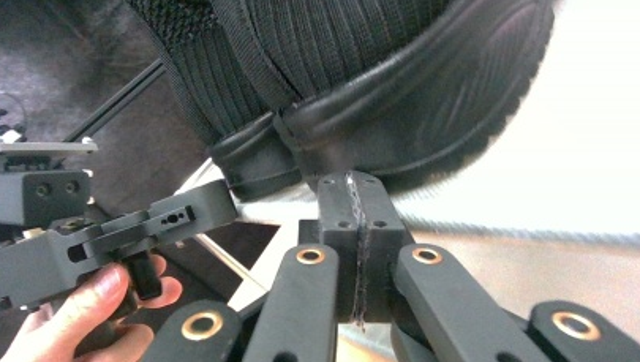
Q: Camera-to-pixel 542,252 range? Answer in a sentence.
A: The picture puts pixel 542,252 at a depth of 269 mm.
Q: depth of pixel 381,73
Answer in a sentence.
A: The depth of pixel 381,73 is 123 mm.
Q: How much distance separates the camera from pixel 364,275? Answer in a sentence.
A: The distance between the lens and pixel 364,275 is 82 mm.
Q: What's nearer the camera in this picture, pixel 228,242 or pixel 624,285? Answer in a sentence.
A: Depth-wise, of pixel 228,242 and pixel 624,285, the nearer is pixel 624,285.
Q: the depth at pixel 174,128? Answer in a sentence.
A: The camera sees pixel 174,128 at a depth of 1254 mm.
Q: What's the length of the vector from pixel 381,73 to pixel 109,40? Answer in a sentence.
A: distance from pixel 381,73 to pixel 109,40 is roughly 1352 mm
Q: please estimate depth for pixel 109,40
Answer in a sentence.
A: The z-distance from the camera to pixel 109,40 is 1162 mm.
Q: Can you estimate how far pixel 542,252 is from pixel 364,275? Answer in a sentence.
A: As the crow flies, pixel 364,275 to pixel 542,252 is 251 mm.
